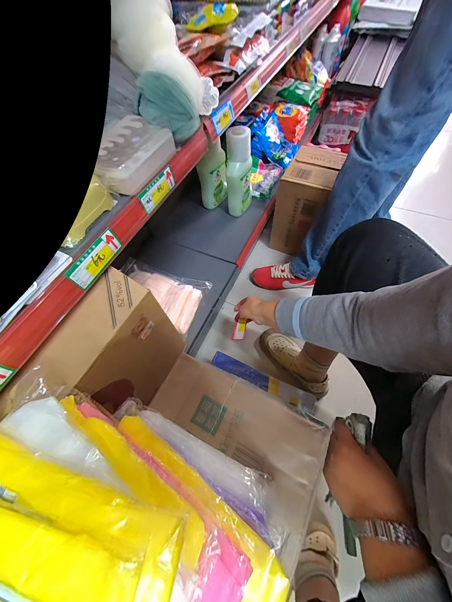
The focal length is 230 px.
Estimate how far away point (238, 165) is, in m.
0.746
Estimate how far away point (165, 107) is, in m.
0.340
